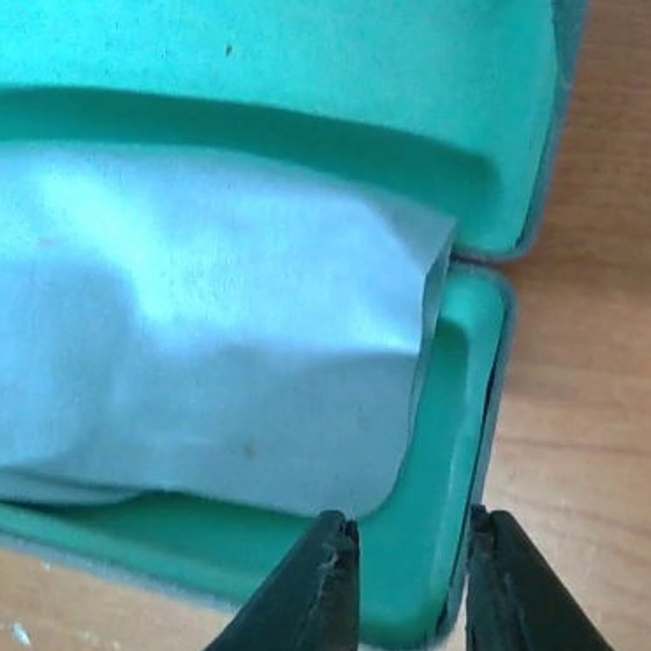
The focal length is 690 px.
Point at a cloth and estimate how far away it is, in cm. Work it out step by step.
Location: (83, 322)
Opposite edges: (137, 491), (150, 148)
Size in the image = √((150 − 137)² + (491 − 148)²) = 343 px
Physical size ≈ 6.0 cm
Distance from the camera = focal length × physical size / size in the image = 690 × 6.0 / 343 = 12.1 cm
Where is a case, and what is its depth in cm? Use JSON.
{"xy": [377, 34], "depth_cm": 11.9}
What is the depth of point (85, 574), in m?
0.173
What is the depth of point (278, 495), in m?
0.125
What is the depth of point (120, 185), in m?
0.115
